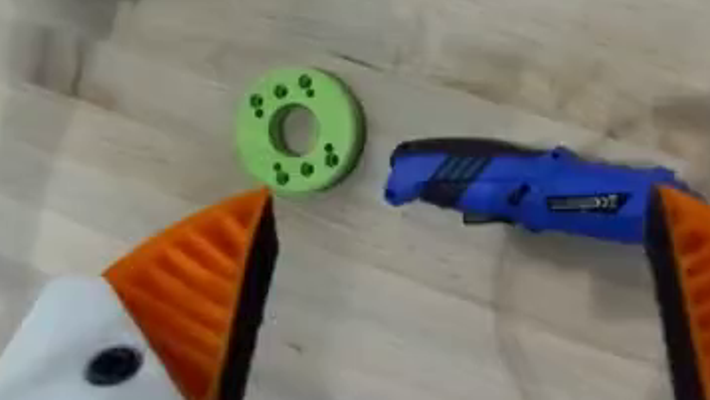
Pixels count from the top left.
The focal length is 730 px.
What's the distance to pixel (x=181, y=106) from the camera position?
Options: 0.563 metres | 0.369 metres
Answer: 0.563 metres
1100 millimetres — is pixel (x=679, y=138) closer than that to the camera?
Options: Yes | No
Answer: Yes
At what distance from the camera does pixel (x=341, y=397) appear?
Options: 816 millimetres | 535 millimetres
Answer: 535 millimetres
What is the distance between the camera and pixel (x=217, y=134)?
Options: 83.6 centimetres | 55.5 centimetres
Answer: 55.5 centimetres
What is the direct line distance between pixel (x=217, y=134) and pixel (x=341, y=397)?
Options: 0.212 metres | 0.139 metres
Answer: 0.212 metres
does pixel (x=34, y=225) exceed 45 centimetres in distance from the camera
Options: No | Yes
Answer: Yes
